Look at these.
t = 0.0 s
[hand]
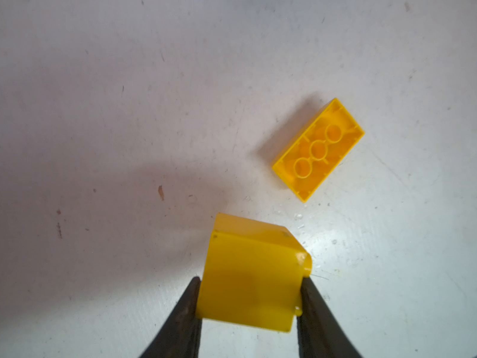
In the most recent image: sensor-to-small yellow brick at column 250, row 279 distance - 8.1 cm
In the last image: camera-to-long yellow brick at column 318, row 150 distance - 13.6 cm
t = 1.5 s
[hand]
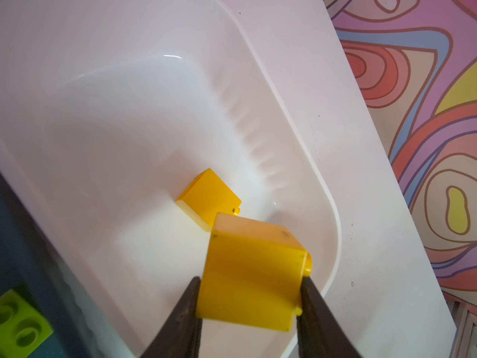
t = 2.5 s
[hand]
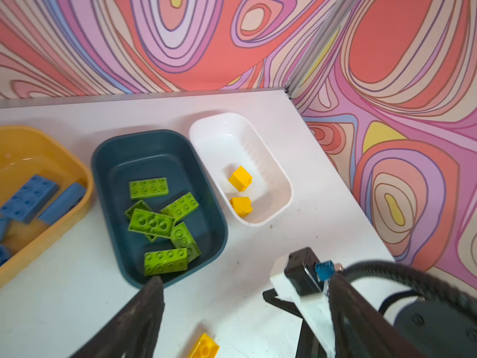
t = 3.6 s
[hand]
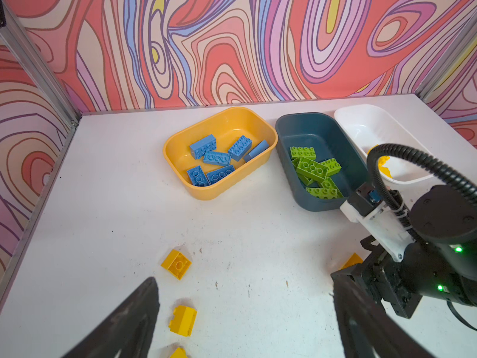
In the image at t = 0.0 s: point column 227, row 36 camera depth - 14.7 cm
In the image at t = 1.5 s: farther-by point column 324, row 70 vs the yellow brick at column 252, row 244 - 23.3 cm
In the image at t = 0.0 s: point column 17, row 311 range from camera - 13.5 cm
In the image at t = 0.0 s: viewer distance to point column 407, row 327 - 16.8 cm
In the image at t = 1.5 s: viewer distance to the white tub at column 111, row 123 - 16.0 cm
